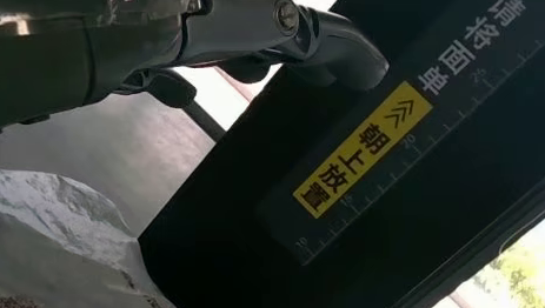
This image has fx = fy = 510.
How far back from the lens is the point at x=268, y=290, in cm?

28.3 cm

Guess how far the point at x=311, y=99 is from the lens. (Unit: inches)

10.8 in

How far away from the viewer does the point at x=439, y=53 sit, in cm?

25.2 cm

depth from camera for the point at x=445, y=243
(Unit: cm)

25.5 cm

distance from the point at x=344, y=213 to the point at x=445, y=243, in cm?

5.2 cm

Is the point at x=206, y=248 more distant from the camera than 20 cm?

yes

